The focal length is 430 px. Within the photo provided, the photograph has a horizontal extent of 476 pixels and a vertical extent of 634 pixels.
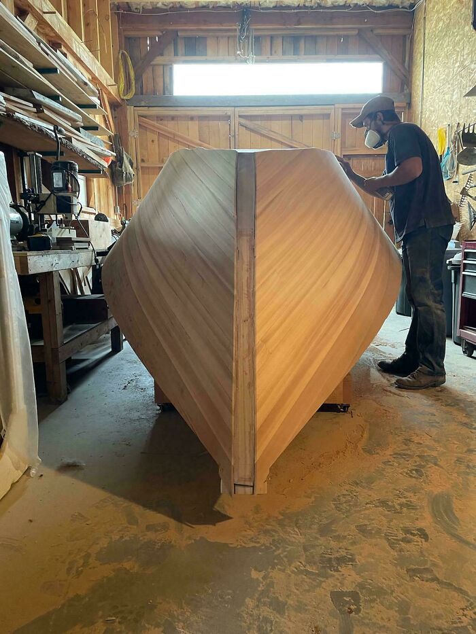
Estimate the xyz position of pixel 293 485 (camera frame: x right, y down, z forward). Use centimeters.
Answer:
(20, 61, 156)

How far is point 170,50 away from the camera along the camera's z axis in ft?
23.6

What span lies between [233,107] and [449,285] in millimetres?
4862

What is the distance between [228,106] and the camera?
7230 millimetres

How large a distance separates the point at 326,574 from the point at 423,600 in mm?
232

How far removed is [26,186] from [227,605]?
3.58 m

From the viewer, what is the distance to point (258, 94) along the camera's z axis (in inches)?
286

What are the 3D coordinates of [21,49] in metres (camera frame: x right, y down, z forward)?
(-1.54, -1.90, 3.07)

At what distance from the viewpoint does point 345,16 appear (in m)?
7.05

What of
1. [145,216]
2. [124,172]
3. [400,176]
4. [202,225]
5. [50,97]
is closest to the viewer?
[202,225]

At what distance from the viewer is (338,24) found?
23.2ft

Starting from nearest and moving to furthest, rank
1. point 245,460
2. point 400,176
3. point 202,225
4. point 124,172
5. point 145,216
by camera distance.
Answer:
1. point 245,460
2. point 202,225
3. point 145,216
4. point 400,176
5. point 124,172

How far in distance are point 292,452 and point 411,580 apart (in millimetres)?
755

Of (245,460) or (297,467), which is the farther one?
(297,467)

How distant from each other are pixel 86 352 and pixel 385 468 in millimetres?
2609

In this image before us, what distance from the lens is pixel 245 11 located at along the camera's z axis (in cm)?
693

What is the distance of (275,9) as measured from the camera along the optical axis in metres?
6.94

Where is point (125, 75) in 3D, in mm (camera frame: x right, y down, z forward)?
(-1833, -3942, 7031)

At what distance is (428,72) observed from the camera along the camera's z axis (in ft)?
21.0

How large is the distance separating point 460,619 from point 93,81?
7038 mm

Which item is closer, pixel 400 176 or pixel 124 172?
pixel 400 176

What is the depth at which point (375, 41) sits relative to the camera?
7191 millimetres

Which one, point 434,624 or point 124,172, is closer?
point 434,624
